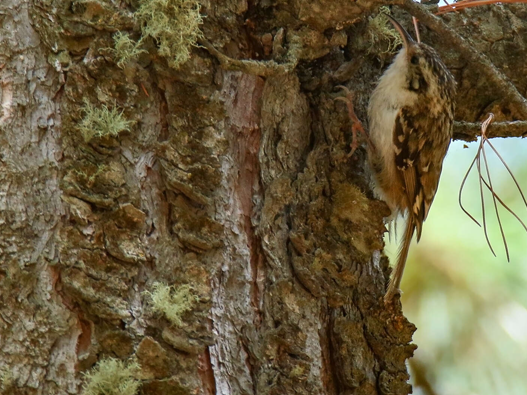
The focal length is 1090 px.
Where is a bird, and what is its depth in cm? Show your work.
Pixel: (407, 136)
Edges: (389, 302), (418, 37)
Size in the image = √((418 − 389)² + (302 − 37)²) = 267 px
Actual size ≈ 12.4 cm
Depth = focal length × actual size ÷ size in the image = 1090 × 12.4 ÷ 267 = 50.6 cm
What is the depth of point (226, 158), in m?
0.39
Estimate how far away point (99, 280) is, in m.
0.36
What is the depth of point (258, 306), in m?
0.38
